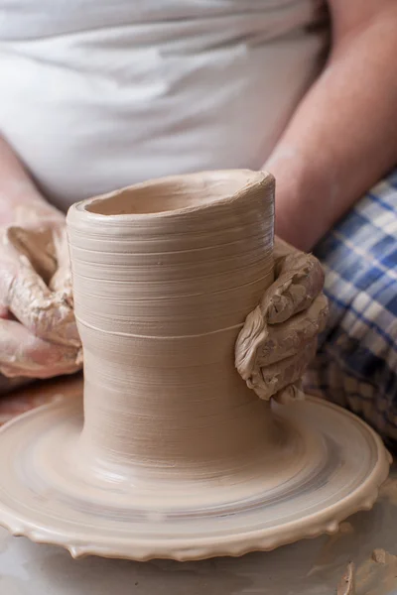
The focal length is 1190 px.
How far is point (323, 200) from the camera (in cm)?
94.0
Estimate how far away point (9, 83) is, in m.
1.047
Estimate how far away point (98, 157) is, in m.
1.035
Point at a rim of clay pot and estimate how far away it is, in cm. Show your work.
Location: (188, 187)
Opposite edges: (70, 209), (273, 178)
Span in pixels = √((273 − 70)² + (209 − 178)²) = 205 px
Physical span ≈ 13.8 cm
Depth = focal length × physical span / span in pixels = 1190 × 13.8 / 205 = 80.1 cm
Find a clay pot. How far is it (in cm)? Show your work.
Location: (172, 319)
Opposite edges: (157, 477), (181, 177)
Span in pixels = √((181 − 157)² + (477 − 177)²) = 301 px
Physical span ≈ 18.8 cm
Depth = focal length × physical span / span in pixels = 1190 × 18.8 / 301 = 74.3 cm
